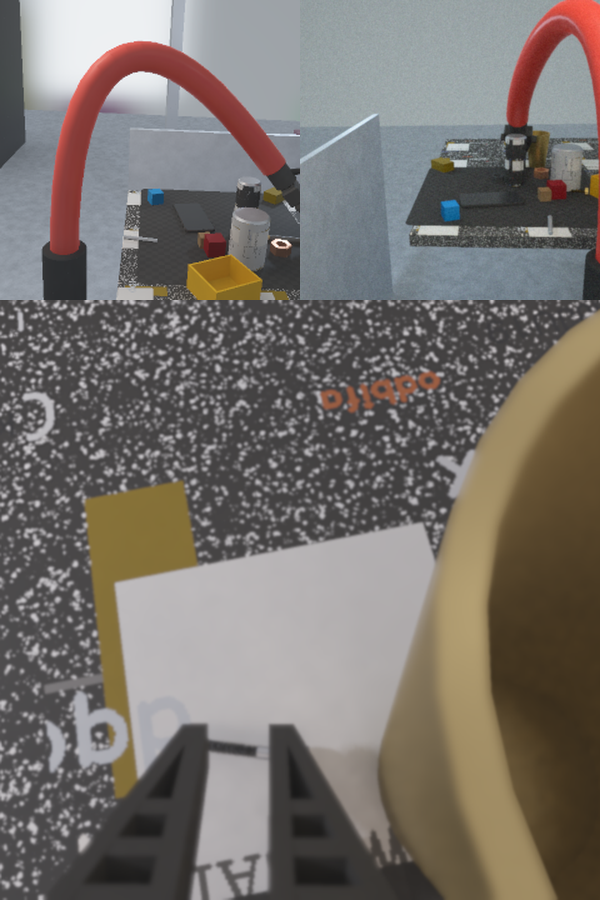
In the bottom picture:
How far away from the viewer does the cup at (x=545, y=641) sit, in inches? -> 4.6
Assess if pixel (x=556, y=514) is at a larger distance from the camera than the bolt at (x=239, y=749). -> No.
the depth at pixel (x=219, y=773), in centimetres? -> 13.5
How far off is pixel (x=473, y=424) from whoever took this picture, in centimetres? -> 16.7
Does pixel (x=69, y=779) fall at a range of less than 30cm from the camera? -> Yes.
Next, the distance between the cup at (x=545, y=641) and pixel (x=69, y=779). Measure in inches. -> 4.2
